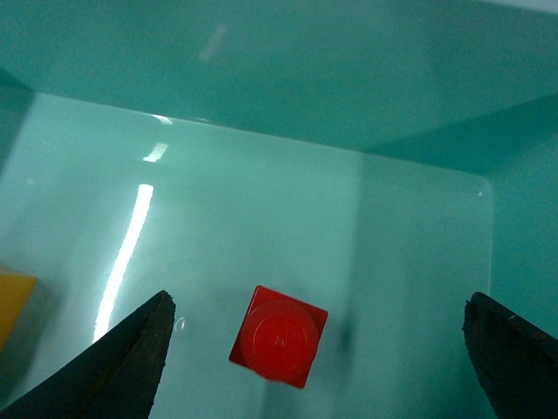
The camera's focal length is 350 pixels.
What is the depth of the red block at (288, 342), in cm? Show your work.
Physical span ≈ 2.8 cm
Endpoints: (241, 324), (315, 352)
Span in pixels = √((315 - 241)² + (352 - 324)²) = 79 px
Depth = focal length × physical span / span in pixels = 350 × 2.8 / 79 = 12.4 cm
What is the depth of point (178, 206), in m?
0.19
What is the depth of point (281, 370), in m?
0.12
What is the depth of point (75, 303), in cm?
17.2
